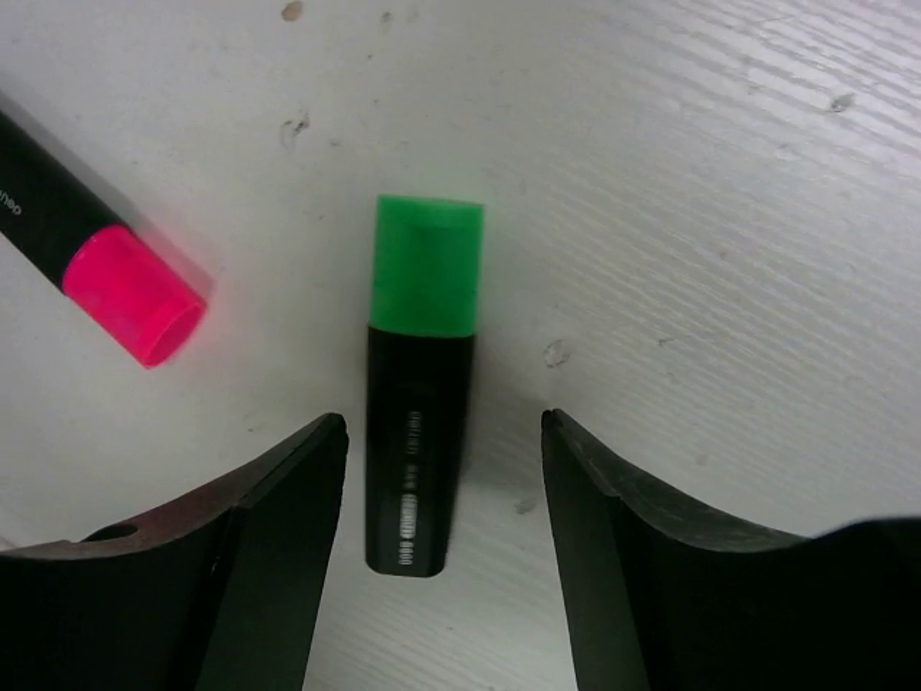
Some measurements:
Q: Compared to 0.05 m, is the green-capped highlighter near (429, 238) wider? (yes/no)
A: No
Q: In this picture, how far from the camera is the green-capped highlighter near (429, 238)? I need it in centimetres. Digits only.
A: 13.4
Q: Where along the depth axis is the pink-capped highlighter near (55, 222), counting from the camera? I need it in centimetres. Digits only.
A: 15.1
